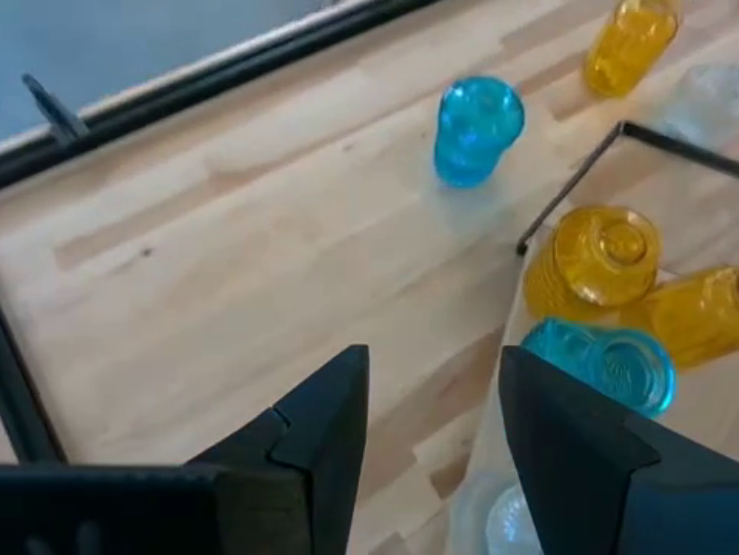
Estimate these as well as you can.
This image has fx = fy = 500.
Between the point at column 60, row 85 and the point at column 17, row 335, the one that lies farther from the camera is the point at column 60, row 85.
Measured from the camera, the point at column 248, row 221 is 17 in away.
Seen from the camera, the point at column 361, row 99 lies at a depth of 19 in.
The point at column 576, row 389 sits 3 in from the camera.
